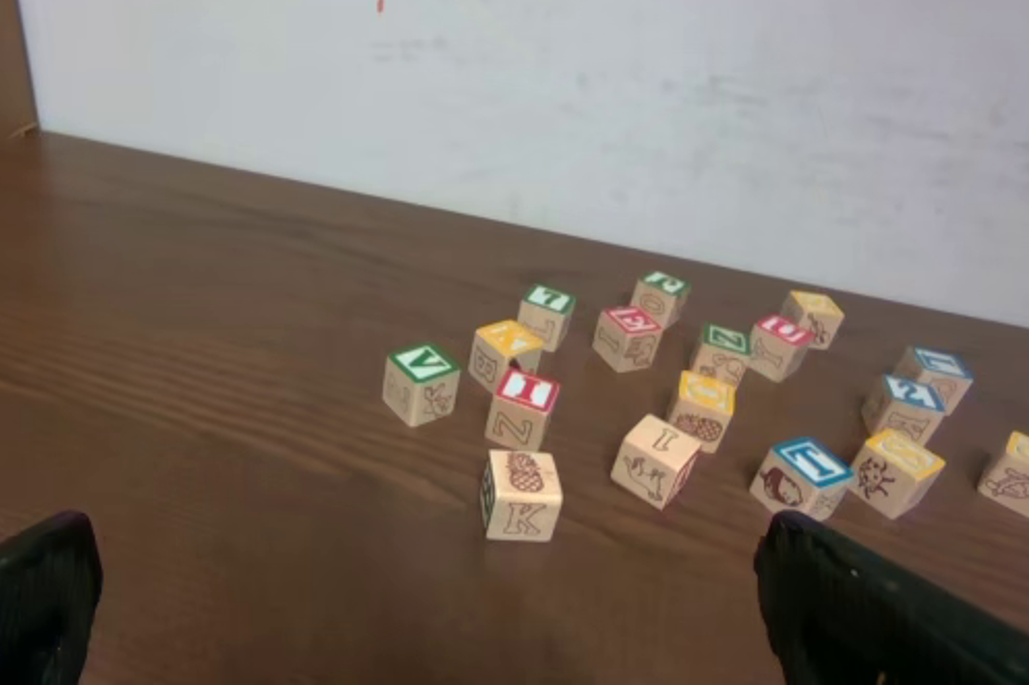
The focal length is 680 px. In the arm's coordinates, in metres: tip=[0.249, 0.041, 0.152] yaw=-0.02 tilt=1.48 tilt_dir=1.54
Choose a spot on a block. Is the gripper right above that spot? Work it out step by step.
Block: at (522, 481)
Going straight down, the gripper lands: below the picture
Offset right in the picture ≈ 0.064 m
Offset up in the picture ≈ 0.154 m
Picture right, in the arm's axes = (cos(yaw), sin(yaw)) = (cos(-0.02), sin(-0.02)) = (1.000, -0.020)
Picture up, in the arm's axes = (-sin(yaw), cos(yaw)) = (0.020, 1.000)
Move = offset right · picture right + offset up · picture up = 0.064 · (1.000, -0.020) + 0.154 · (0.020, 1.000) = (0.067, 0.153) m
New position = tip + move = (0.249, 0.041) + (0.067, 0.153) = (0.316, 0.194) m
Length of the move = √(0.067² + 0.153²) = 0.167 m
Lined up (within 0.02 m)? 0.167 ≥ 0.02, so no
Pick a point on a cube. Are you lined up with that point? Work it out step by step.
Cube: at (1027, 479)
Going straight down, the gripper lands: below the picture
Offset right in the picture ≈ 0.346 m
Offset up in the picture ≈ 0.196 m
Picture right, in the arm's axes = (cos(yaw), sin(yaw)) = (cos(-0.02), sin(-0.02)) = (1.000, -0.020)
Picture up, in the arm's axes = (-sin(yaw), cos(yaw)) = (0.020, 1.000)
Move = offset right · picture right + offset up · picture up = 0.346 · (1.000, -0.020) + 0.196 · (0.020, 1.000) = (0.350, 0.189) m
New position = tip + move = (0.249, 0.041) + (0.350, 0.189) = (0.599, 0.230) m
Length of the move = √(0.350² + 0.189²) = 0.398 m
Lined up (within 0.02 m)? 0.398 ≥ 0.02, so no
